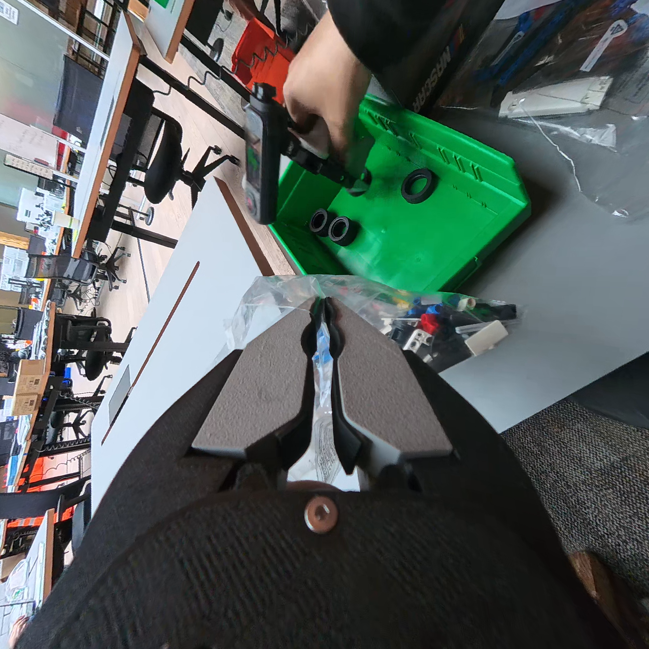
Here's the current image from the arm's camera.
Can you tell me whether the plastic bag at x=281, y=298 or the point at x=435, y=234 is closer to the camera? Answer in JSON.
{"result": "plastic bag at x=281, y=298"}
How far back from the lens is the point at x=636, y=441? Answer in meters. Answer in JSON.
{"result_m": 0.673}
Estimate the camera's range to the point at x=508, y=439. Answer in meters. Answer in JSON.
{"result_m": 0.845}
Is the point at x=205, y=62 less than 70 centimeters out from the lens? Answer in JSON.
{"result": false}
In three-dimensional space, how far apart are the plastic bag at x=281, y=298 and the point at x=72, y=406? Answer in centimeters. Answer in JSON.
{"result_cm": 399.8}
